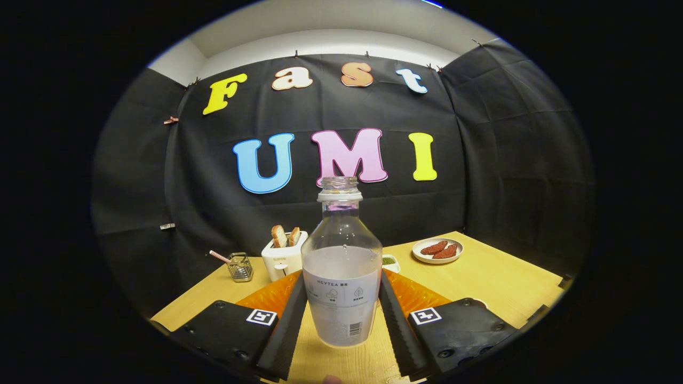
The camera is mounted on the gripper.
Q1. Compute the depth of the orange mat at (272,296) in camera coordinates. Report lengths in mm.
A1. roughly 91 mm

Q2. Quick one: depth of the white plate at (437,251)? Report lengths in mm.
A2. roughly 575 mm

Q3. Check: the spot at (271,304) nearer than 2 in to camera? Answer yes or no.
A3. no

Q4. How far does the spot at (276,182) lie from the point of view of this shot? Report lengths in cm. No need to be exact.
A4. roughly 73 cm

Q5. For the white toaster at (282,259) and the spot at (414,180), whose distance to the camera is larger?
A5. the spot at (414,180)

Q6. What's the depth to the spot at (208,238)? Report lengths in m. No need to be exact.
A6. roughly 0.66 m

